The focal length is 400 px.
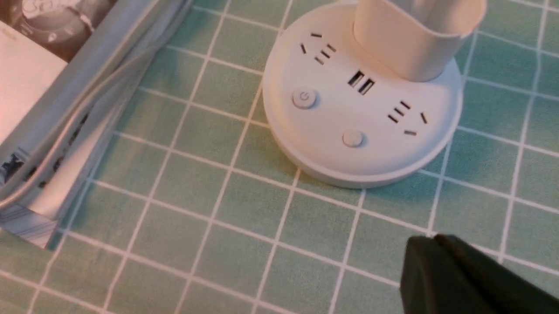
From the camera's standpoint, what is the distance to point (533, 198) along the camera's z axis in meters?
0.26

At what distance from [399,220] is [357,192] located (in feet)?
0.11

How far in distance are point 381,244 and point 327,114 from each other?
9.3cm

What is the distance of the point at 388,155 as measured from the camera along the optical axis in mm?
250

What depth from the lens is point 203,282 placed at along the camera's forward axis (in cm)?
26.5

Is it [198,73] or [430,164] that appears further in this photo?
[198,73]

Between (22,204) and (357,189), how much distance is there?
0.23 m

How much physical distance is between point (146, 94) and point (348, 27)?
0.16 m

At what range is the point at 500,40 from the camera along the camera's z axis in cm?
29.3

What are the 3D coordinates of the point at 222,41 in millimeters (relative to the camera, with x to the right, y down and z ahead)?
(-50, -95, 306)

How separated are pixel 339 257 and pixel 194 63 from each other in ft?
0.59

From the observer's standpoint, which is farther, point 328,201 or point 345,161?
point 328,201

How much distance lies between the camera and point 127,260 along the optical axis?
0.888ft

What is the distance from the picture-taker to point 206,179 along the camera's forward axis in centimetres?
28.1

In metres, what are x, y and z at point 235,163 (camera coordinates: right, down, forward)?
(-0.037, -0.001, 0.282)

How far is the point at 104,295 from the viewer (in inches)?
10.48

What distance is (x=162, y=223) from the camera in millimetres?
275

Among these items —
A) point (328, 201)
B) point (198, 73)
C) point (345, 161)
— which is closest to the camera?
point (345, 161)

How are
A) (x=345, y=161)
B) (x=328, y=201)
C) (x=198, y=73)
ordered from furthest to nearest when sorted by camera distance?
(x=198, y=73) → (x=328, y=201) → (x=345, y=161)

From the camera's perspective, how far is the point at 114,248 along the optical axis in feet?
0.90

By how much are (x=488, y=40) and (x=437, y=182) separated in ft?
0.38

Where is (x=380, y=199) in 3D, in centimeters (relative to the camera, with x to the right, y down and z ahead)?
(6.3, 2.4, 27.1)
